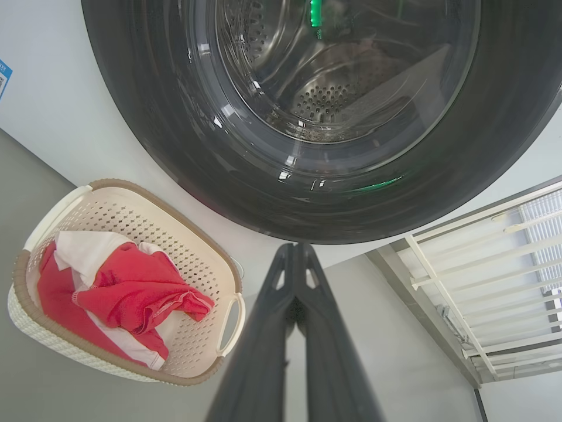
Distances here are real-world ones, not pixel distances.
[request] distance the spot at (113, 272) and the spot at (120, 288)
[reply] That's roughly 2.9cm.
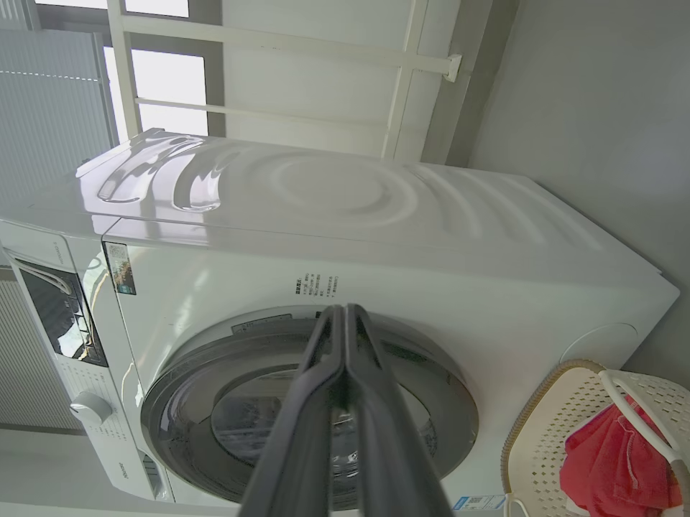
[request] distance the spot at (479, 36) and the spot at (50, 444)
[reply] That's roughly 308.2cm.
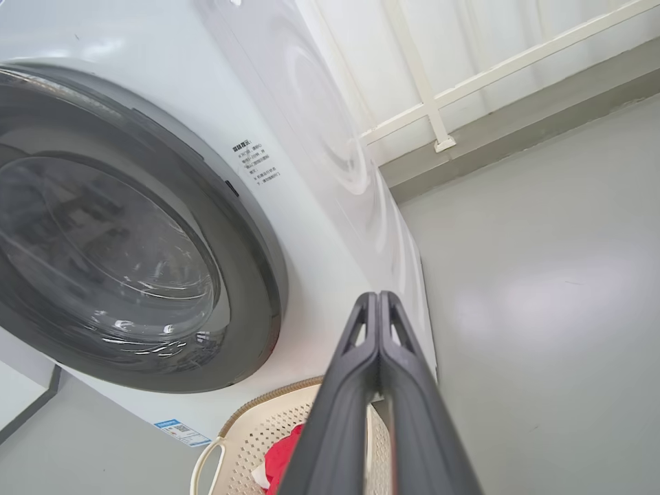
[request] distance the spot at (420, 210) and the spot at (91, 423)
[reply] That's roughly 136.3cm.
